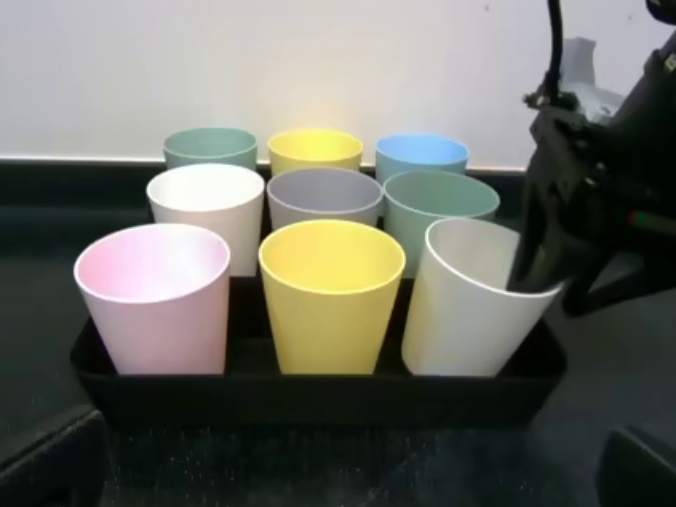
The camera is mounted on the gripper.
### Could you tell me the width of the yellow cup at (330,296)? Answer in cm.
6.8 centimeters, roughly.

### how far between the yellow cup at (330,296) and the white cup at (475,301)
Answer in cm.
About 7.2 centimeters, straight-line.

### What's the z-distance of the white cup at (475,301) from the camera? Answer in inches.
Close to 10.0 inches.

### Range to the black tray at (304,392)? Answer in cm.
That's 27.3 centimeters.

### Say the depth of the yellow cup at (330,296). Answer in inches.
The camera is 9.7 inches from the yellow cup at (330,296).

